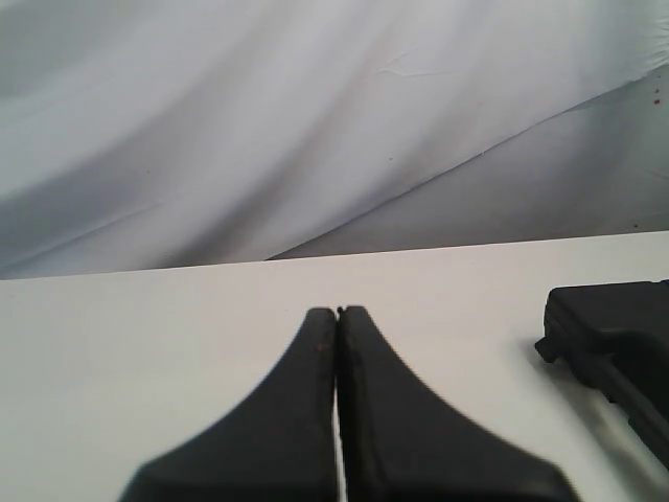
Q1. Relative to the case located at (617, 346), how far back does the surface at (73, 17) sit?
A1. approximately 34.3 cm

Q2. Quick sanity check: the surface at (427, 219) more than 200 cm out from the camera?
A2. no

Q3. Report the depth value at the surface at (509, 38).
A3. approximately 89.2 cm

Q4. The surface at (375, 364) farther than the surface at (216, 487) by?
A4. approximately 3.6 cm

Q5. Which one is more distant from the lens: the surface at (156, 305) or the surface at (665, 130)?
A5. the surface at (665, 130)

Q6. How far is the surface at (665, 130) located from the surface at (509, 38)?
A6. approximately 36.5 cm

